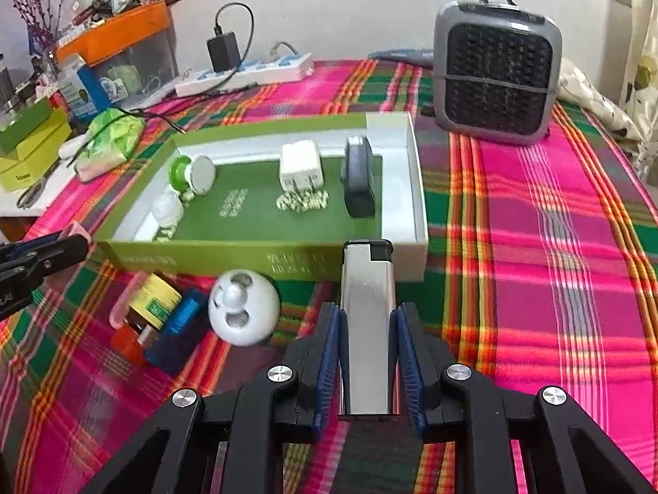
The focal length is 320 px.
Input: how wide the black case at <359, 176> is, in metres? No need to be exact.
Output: 0.02
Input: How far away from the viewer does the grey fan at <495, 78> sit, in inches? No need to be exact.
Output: 9
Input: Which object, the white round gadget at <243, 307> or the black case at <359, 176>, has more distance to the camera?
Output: black case
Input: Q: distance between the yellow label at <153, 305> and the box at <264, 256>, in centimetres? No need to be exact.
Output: 7
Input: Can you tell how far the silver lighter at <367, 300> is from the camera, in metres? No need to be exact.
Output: 0.13
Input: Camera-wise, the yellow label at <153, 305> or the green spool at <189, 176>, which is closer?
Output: yellow label
